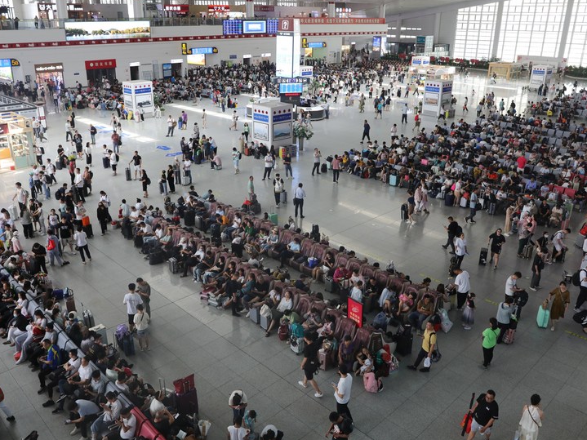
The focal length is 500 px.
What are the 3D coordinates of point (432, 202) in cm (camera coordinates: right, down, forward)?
(542, -71, 1976)

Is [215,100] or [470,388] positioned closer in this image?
[470,388]

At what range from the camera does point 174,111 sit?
37473 mm

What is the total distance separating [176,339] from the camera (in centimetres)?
1121

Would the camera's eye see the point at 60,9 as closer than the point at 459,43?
Yes

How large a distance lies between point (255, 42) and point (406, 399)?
5494 cm

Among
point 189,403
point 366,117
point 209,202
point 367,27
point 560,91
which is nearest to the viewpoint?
point 189,403

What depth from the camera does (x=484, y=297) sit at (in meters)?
12.9

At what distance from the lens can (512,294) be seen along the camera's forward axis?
37.9 ft

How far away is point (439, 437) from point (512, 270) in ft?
23.6

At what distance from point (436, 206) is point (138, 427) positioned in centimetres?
1444

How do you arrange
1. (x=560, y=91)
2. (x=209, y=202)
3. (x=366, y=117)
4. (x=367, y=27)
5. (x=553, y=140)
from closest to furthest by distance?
(x=209, y=202)
(x=553, y=140)
(x=366, y=117)
(x=560, y=91)
(x=367, y=27)

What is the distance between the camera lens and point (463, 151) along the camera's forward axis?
23.7 m

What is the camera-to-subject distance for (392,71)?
63.4 meters

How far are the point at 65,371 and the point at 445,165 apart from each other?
17054 mm

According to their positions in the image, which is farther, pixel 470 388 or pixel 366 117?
pixel 366 117

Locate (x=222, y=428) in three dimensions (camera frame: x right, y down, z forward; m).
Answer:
(-1.24, 3.62, 8.79)

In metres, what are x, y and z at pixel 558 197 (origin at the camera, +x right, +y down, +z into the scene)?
(9.43, -0.82, 18.12)

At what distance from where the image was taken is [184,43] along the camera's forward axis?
50774 millimetres

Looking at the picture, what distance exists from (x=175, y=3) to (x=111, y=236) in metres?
52.2

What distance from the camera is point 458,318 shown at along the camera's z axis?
1203 cm

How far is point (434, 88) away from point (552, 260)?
884 inches

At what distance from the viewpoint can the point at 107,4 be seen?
57.0 m
